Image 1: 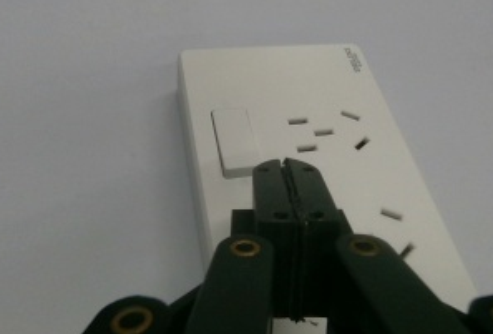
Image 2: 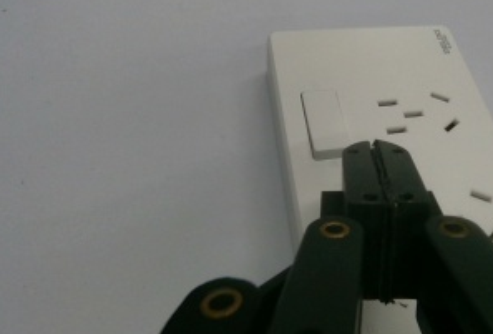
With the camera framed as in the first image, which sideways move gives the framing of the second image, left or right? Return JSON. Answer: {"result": "left"}
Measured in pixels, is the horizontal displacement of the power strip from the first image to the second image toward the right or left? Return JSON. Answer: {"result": "right"}
